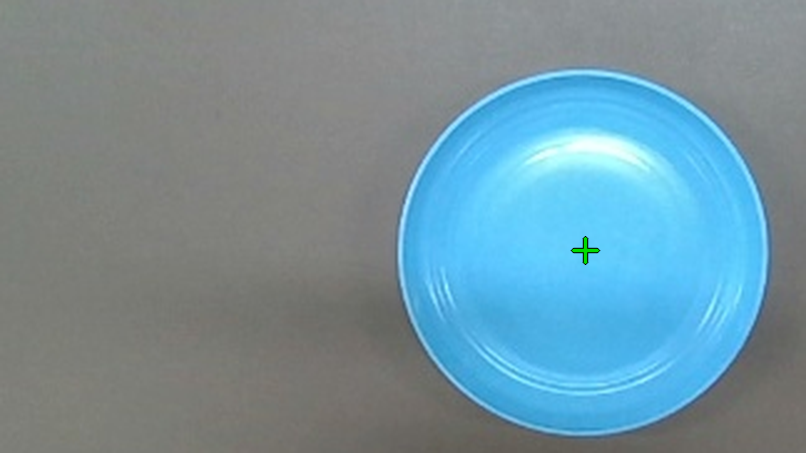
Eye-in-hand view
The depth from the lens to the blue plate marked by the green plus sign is 53.3 cm.
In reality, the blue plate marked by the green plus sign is 19.7 cm wide.
